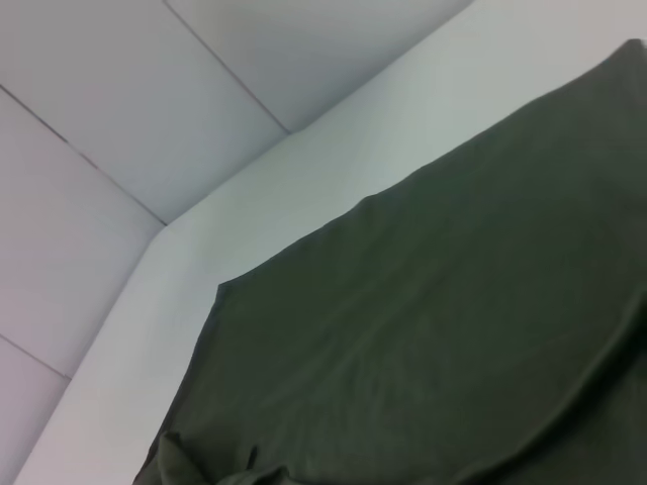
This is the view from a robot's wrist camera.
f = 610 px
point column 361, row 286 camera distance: 0.543 meters
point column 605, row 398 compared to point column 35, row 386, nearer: Point column 605, row 398
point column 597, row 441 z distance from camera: 0.291 meters
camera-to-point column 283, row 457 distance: 0.456 meters
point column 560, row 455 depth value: 0.299 meters
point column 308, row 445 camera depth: 0.444 meters
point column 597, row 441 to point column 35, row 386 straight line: 0.923 meters
